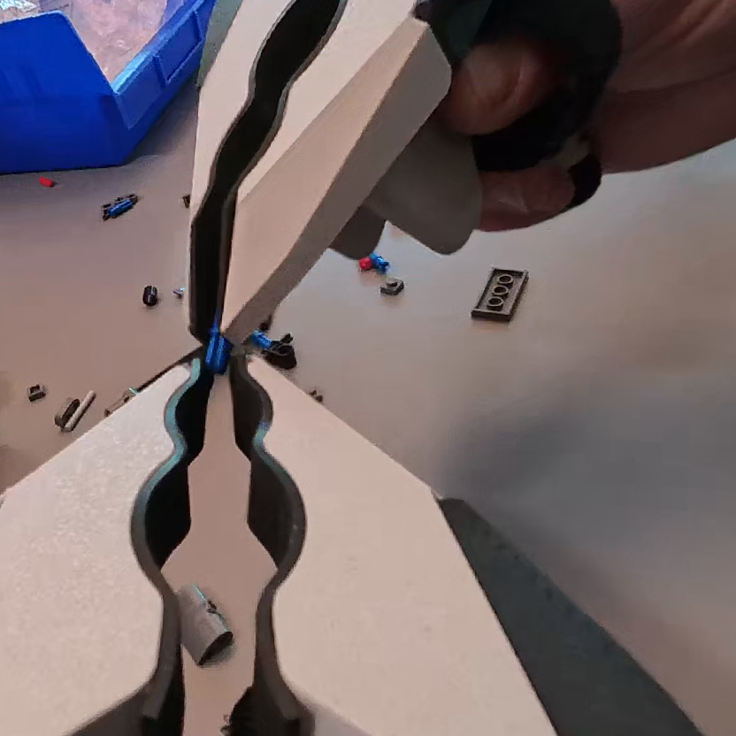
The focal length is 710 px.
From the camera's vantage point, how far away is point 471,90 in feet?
0.507

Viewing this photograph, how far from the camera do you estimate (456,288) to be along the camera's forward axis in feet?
1.126

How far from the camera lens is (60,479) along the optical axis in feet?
0.299

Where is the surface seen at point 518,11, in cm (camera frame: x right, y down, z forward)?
(2.6, -6.7, 15.4)

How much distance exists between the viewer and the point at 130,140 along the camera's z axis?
480mm

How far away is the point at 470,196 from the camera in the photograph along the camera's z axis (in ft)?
0.589

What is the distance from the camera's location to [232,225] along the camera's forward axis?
0.135 meters

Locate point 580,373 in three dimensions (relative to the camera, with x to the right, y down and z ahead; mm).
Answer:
(76, 4, 296)

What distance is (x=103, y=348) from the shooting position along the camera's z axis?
0.340m

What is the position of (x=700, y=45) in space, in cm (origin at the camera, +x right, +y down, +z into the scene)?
(7.6, -7.6, 20.2)

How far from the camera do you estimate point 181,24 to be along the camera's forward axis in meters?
0.528

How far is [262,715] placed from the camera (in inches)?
2.85

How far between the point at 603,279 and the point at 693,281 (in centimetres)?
3.3
